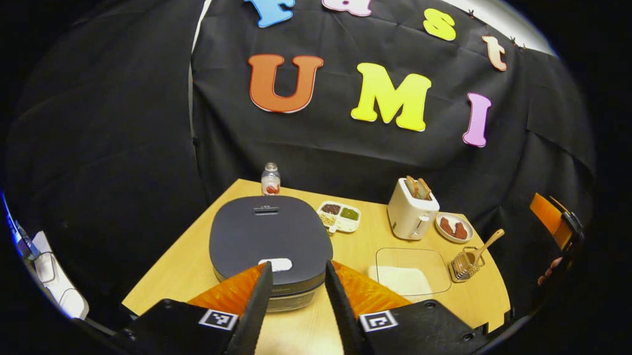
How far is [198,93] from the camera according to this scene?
2.358 ft

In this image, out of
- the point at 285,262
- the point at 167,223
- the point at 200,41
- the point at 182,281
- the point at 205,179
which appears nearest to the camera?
the point at 285,262

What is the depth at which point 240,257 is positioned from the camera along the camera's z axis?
24.9cm

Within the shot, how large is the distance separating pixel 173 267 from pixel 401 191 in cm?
73.8

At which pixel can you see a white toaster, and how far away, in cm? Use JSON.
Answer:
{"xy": [412, 211], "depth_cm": 54.1}

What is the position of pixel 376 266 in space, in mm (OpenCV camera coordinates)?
(145, 240, 415)

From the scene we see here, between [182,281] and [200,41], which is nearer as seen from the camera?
[182,281]

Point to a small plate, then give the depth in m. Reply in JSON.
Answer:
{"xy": [454, 228], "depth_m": 0.621}

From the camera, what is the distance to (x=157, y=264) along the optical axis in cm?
34.5

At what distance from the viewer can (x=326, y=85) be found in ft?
2.414

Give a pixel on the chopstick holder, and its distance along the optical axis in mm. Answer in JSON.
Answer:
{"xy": [461, 265], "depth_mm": 387}

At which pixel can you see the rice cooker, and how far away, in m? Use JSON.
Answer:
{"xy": [270, 239], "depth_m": 0.295}

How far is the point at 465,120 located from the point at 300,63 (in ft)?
2.595

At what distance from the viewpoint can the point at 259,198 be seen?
41.1cm

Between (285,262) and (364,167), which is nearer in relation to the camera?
(285,262)

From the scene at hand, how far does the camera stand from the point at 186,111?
28.68 inches

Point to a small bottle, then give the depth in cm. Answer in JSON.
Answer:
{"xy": [270, 179], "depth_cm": 59.8}

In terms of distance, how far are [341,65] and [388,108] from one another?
0.279 meters

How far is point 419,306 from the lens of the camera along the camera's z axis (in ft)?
0.209

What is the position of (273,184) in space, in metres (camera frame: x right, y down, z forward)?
(-0.130, 0.026, 0.604)

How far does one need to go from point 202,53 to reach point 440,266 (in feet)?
4.209

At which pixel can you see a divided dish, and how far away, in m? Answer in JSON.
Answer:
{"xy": [339, 216], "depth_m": 0.672}

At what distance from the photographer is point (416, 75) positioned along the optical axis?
2.194 feet
